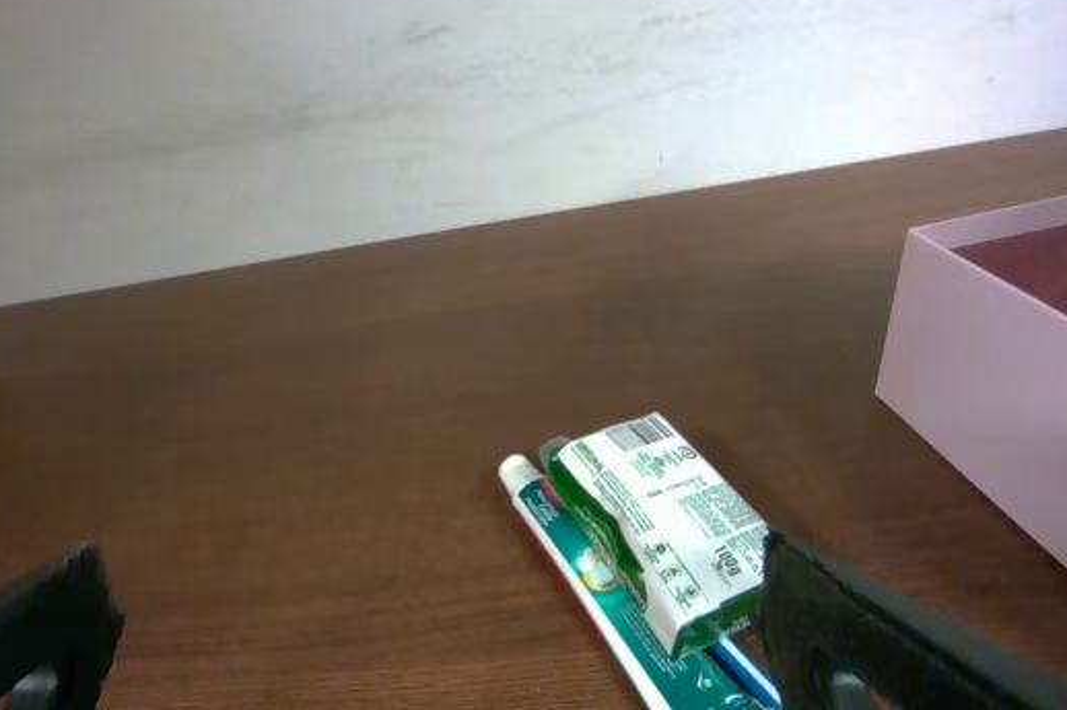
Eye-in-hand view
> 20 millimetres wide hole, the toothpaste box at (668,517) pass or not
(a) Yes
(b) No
b
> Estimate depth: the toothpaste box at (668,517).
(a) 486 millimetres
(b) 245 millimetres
b
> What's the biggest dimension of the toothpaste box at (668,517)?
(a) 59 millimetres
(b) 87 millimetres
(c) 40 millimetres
b
